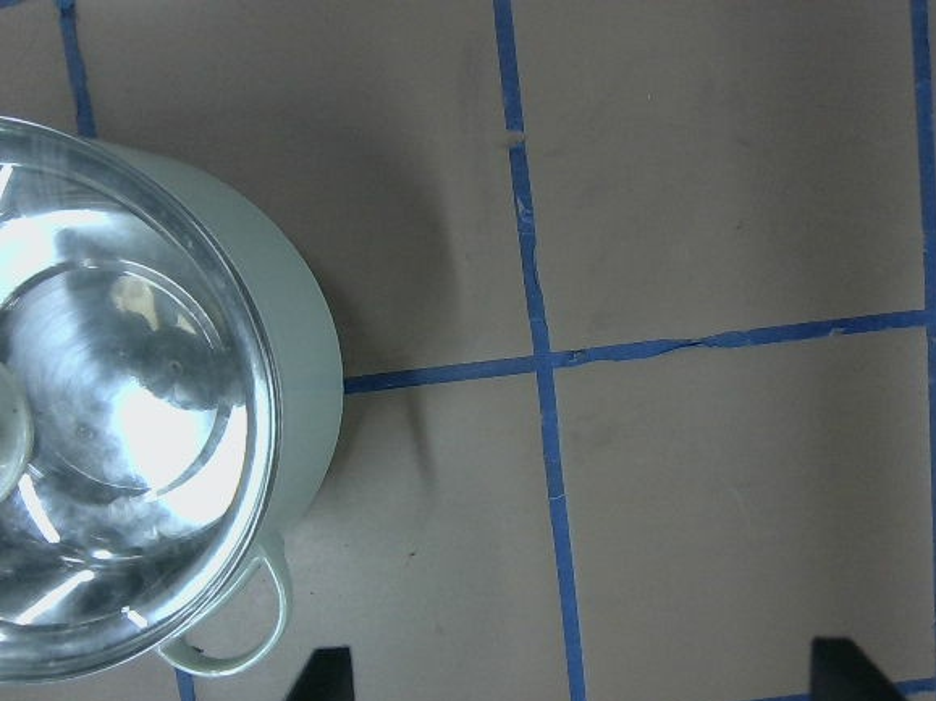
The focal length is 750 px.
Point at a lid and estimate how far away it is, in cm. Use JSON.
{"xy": [138, 388], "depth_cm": 40.0}
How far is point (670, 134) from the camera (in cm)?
43.0
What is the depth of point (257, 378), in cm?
32.5
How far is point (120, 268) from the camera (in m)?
0.384
